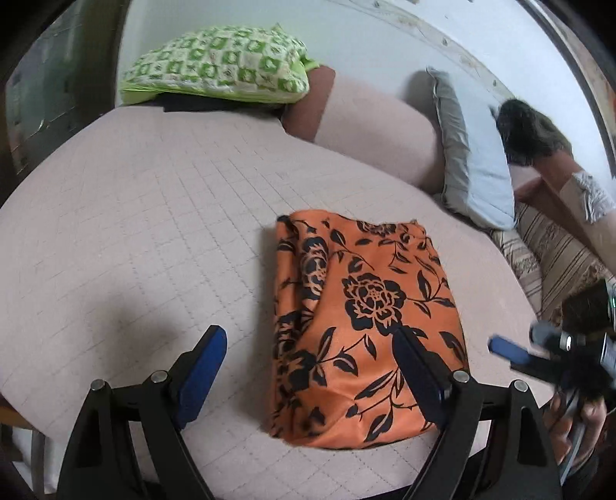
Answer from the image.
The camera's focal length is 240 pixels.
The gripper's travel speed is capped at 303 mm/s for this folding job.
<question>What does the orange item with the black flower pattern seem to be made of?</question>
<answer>Fabric</answer>
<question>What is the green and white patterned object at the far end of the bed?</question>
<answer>A pillow</answer>
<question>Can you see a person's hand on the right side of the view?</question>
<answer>Yes, part of a hand is visible at the right edge.</answer>
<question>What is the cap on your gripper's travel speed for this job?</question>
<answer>The travel speed is capped at 303 mm/s.</answer>
<question>I need to know which is nearer the camera, the pale quilted bed at [153, 239] or the grey cushion at [469, 169].</question>
<answer>That would be the pale quilted bed.</answer>
